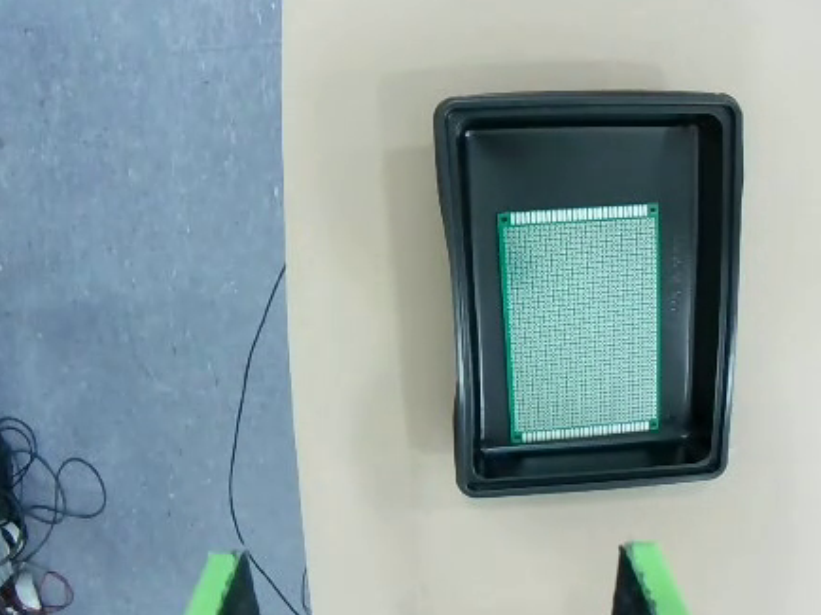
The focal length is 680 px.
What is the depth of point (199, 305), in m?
1.242
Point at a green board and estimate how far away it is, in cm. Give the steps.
Pixel: (579, 265)
Endpoints: (505, 328), (658, 319)
Span in the image = sqrt((658 - 505)**2 + (328 - 319)**2) = 153 px
Actual span ~ 7.8 cm
Distance = focal length * actual span / span in the image = 680 * 7.8 / 153 = 34.7 cm
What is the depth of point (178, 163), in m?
1.165
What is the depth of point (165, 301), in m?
1.240
